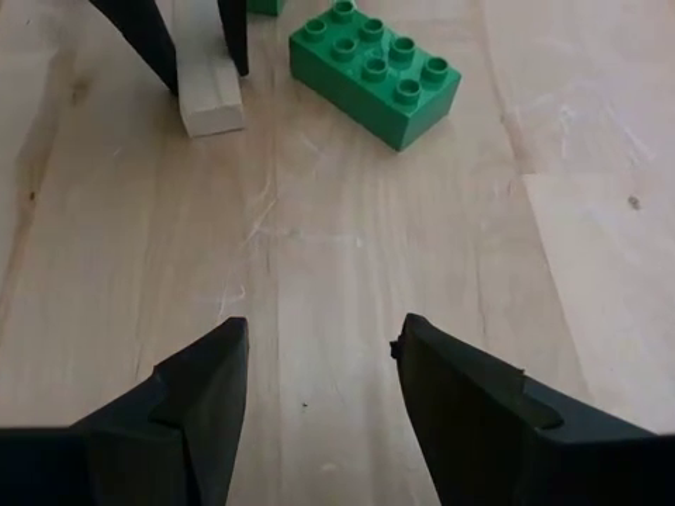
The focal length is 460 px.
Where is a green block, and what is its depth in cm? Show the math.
Position in the image: (390, 83)
Edge pixels: (343, 110), (397, 35)
Apparent span = sqrt((397 - 343)^2 + (110 - 35)^2) = 92 px
Physical span ≈ 3.4 cm
Distance = focal length * physical span / apparent span = 460 * 3.4 / 92 = 17.0 cm
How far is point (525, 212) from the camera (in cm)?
16.4
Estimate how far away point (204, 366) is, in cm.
7.6
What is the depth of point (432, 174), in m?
0.174
